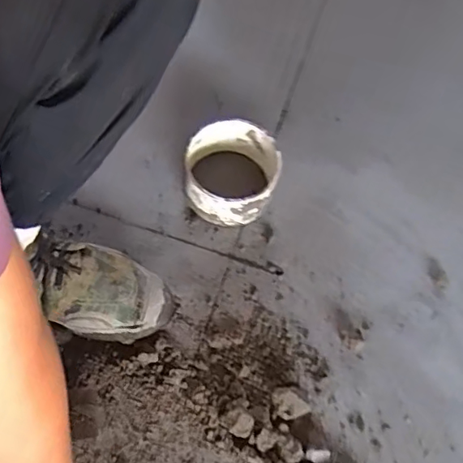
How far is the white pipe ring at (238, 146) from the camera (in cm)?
65.7
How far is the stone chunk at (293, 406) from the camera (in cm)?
58.5
